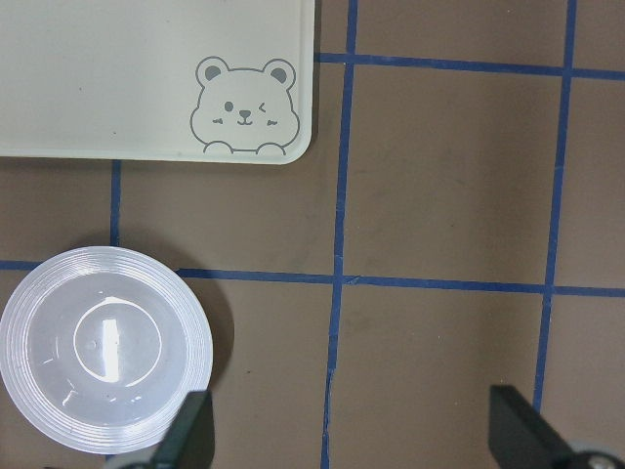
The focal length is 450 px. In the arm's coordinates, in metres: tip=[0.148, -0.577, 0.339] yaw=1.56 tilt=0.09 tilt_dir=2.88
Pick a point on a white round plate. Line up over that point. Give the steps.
White round plate: pixel (107, 341)
Going straight down, the gripper lands at: (319, 280)
Offset right in the image ≈ -0.235 m
Offset up in the image ≈ -0.061 m
Image right, in the arm's axes = (cos(yaw), sin(yaw)) = (cos(1.56), sin(1.56)) = (0.011, 1.000)
Image up, in the arm's axes = (-sin(yaw), cos(yaw)) = (-1.000, 0.011)
Move = offset right × image right + offset up × image up = -0.235 × (0.011, 1.000) + (-0.061) × (-1.000, 0.011) = (0.058, -0.236) m
Goal = tip + move = (0.148, -0.577) + (0.058, -0.236) = (0.206, -0.813) m
Length of the move = √(0.058² + (-0.236)²) = 0.243 m
Lined up before the move (within 0.02 m)? 0.243 ≥ 0.02, so no
